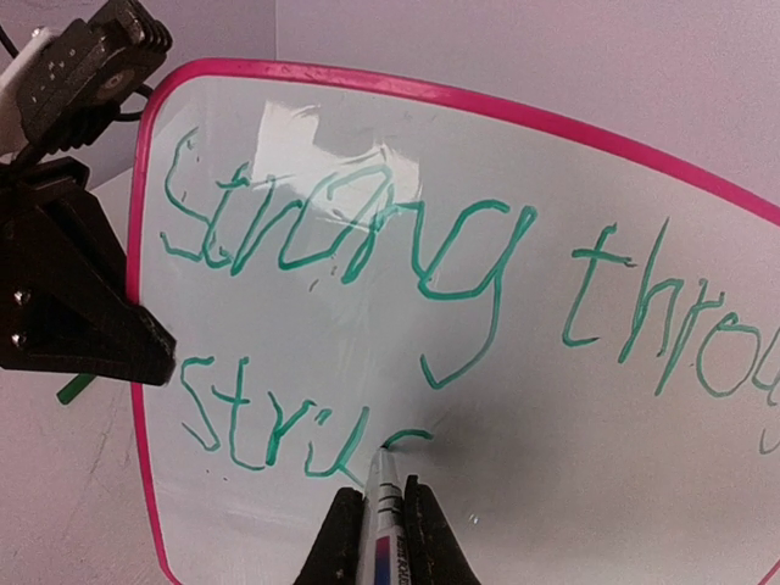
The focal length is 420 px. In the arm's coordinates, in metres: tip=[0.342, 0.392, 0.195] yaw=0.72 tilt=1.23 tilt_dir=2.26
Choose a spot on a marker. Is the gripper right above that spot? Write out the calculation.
Marker: pixel (385, 477)
Where the gripper would land: (390, 503)
Gap right in the picture ≈ -0.001 m
Gap up in the picture ≈ 0.008 m
Picture right, in the arm's axes = (cos(yaw), sin(yaw)) = (cos(0.72), sin(0.72)) = (0.752, 0.659)
Picture up, in the arm's axes = (-sin(yaw), cos(yaw)) = (-0.659, 0.752)
Move = gap right × picture right + gap up × picture up = -0.001 × (0.752, 0.659) + 0.008 × (-0.659, 0.752) = (-0.006, 0.005) m
Goal = tip + move = (0.342, 0.392) + (-0.006, 0.005) = (0.336, 0.397) m
Length of the move = √((-0.006)² + 0.005²) = 0.008 m
Lined up (within 0.02 m)? 0.008 < 0.02, so yes
